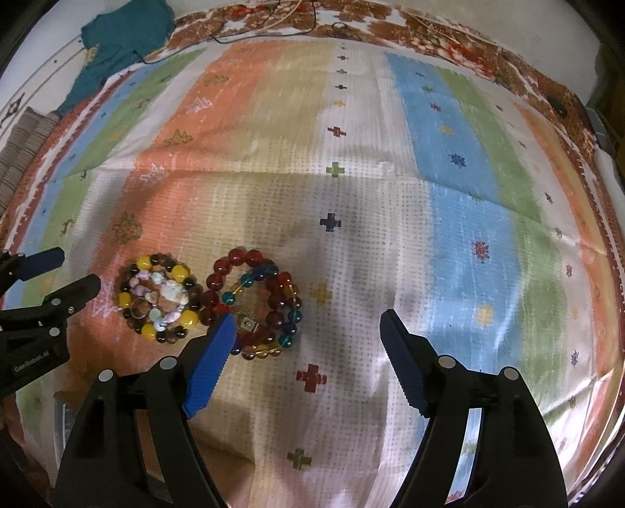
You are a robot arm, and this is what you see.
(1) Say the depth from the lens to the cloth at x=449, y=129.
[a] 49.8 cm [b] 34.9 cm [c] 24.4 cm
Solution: c
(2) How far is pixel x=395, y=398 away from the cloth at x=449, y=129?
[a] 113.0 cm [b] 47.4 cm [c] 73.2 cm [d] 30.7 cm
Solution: d
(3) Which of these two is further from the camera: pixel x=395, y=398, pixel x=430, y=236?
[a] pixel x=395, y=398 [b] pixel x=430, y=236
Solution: b
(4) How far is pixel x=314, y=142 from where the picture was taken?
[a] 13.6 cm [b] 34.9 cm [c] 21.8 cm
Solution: c
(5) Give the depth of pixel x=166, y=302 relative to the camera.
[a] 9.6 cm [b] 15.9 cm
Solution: b
